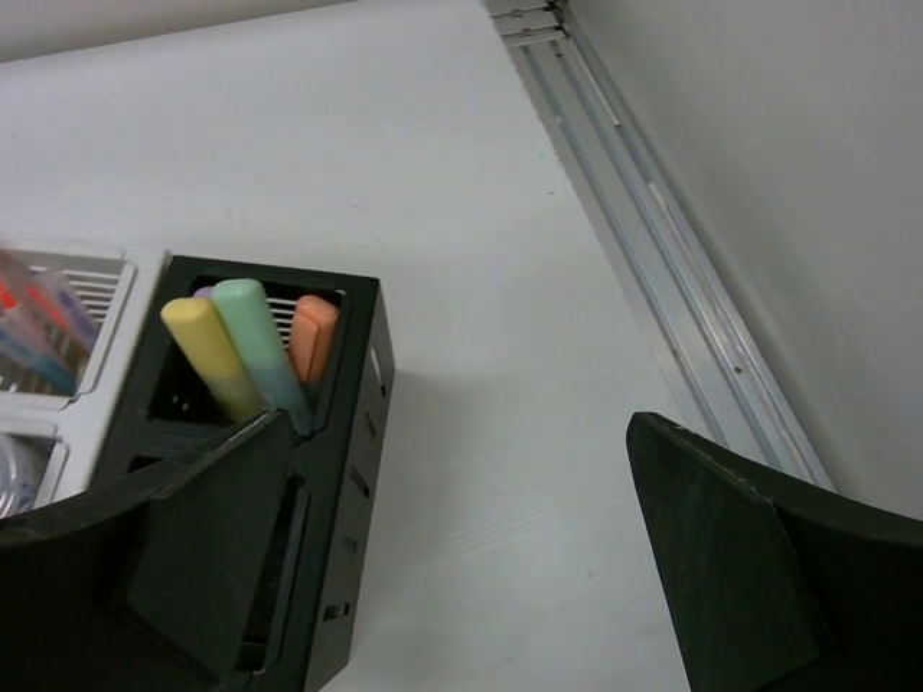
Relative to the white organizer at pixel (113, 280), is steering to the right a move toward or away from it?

away from

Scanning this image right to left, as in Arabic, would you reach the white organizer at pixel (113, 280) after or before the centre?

after

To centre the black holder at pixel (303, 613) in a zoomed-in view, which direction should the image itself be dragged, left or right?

right

